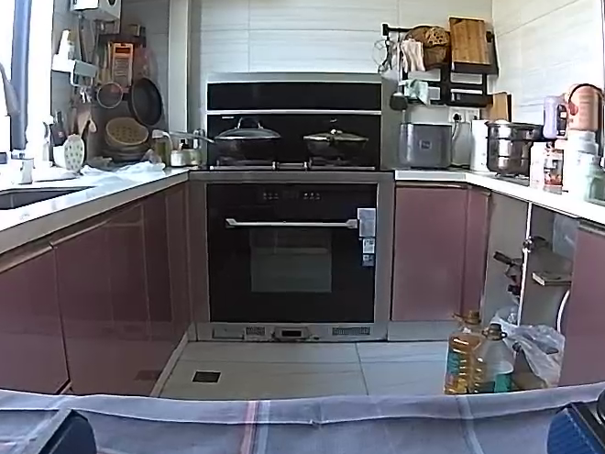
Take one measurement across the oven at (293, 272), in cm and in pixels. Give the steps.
Actual span ≈ 76.3 cm
Endpoints: (293, 171), (293, 339)
Span in the image = 339 - 171 = 168 px
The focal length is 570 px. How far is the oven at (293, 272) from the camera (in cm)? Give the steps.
Depth = focal length * actual span / span in the image = 570 * 76.3 / 168 = 258.9 cm
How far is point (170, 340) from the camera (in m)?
2.138
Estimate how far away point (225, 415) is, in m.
0.421
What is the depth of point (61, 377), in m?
1.087
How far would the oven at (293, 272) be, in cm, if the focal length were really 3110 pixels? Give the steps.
Depth = focal length * actual span / span in the image = 3110 * 76.3 / 168 = 1412.5 cm
